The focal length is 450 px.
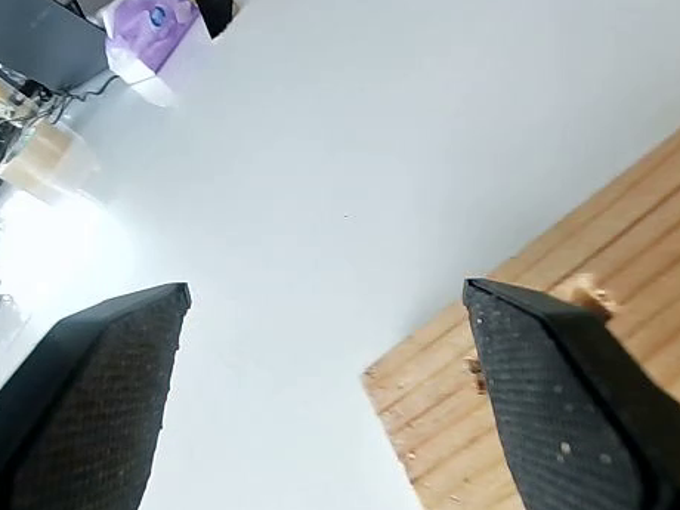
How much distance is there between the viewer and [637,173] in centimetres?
13.5

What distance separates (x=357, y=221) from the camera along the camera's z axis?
223 millimetres

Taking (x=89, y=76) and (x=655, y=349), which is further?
(x=89, y=76)

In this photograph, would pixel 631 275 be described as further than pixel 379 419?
No

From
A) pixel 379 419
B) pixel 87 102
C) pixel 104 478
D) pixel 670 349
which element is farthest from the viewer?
pixel 87 102

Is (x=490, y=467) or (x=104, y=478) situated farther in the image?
(x=490, y=467)

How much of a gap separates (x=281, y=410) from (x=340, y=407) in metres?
0.030

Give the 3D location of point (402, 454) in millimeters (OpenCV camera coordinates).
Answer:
(20, 65, 146)

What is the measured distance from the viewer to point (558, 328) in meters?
0.070

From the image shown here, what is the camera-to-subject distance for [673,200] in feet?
0.416

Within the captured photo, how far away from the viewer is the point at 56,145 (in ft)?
2.028

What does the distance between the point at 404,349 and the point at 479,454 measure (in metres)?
0.044

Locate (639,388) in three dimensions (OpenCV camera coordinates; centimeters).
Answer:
(3.9, 1.7, 6.1)

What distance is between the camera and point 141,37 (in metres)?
0.560

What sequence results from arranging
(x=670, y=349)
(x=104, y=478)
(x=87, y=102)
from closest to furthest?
(x=104, y=478)
(x=670, y=349)
(x=87, y=102)

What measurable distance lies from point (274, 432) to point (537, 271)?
0.117m

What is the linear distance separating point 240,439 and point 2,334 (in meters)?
0.349

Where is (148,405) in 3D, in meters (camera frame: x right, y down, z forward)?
(-0.035, 0.028, 0.080)

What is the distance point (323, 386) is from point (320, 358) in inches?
0.52

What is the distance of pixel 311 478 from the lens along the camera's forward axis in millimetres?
160

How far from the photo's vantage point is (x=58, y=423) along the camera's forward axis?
0.055 m

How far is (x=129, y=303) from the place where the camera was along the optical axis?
80 millimetres
